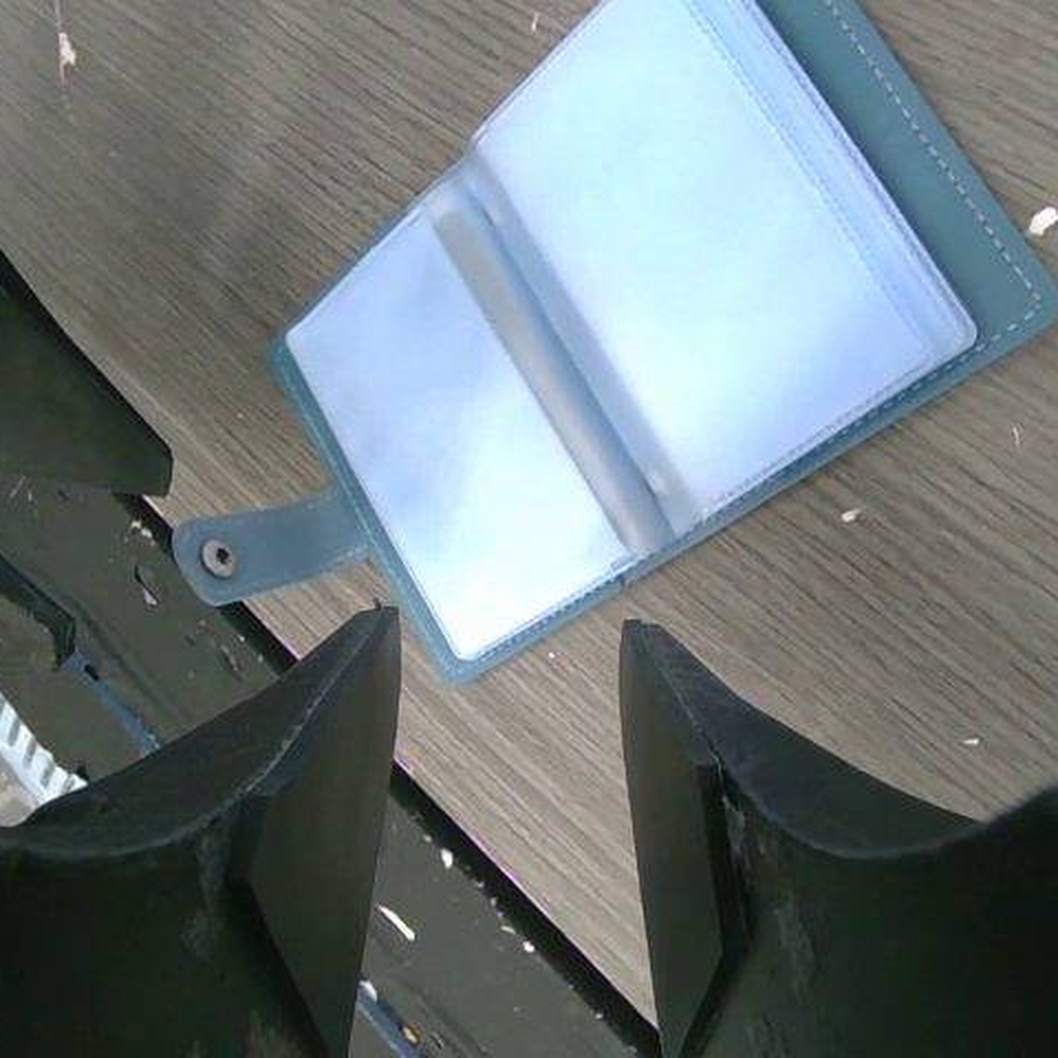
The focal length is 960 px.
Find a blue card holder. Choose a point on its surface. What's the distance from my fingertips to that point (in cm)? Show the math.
Where the fingertips would meet: at (499, 641), depth ≈ 14.9 cm
Blue card holder: at (710, 263), depth ≈ 18.3 cm
Ahead = object depth − fingertip depth = 18.3 − 14.9 = 3.4 cm
Right of the fingertips ≈ 4.0 cm
Down from the fingertips ≈ -6.9 cm
Straight-line distance = √(ahead² + right² + down²) = √(3.4² + 4.0² + (-6.9)²) = 8.7 cm
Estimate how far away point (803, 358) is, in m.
0.18
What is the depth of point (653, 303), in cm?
19.0
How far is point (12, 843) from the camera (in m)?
0.04
